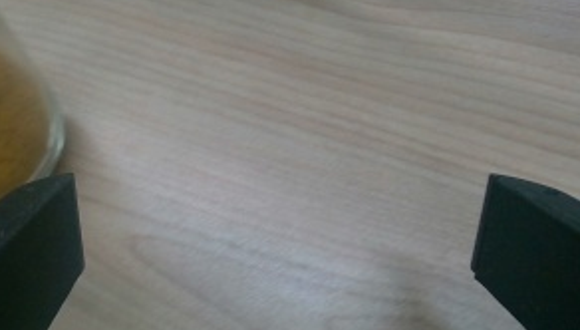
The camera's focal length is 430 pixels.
Measured from the camera, point (414, 199) is 143 millimeters away.
Measured from the camera, point (451, 183) is 146 millimeters away.
Measured from the camera, point (223, 118) is 153 millimeters away.
Measured from the camera, point (100, 152) is 144 millimeters away.
Measured from the camera, point (416, 118) is 157 millimeters away.
Measured from the camera, point (213, 44) is 168 millimeters away.
Looking through the camera, point (217, 295) is about 125 millimeters away.
